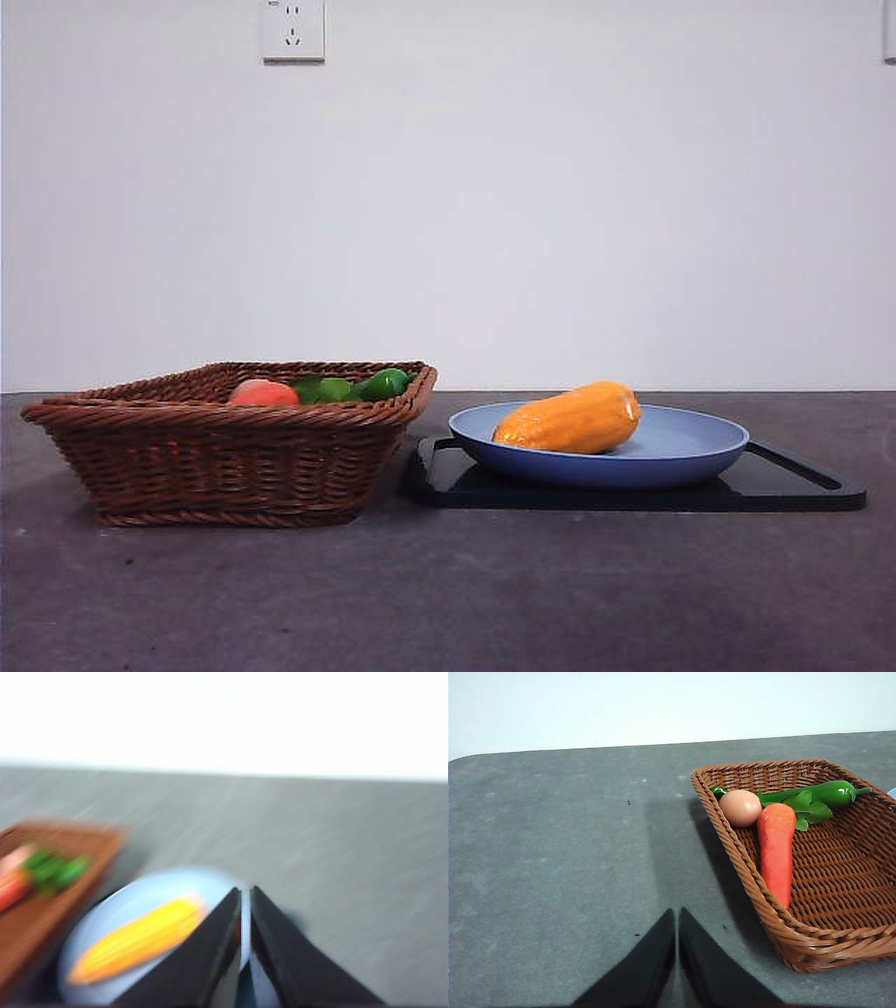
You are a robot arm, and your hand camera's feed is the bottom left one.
* **width (the corn at x=136, y=938):** 4 cm
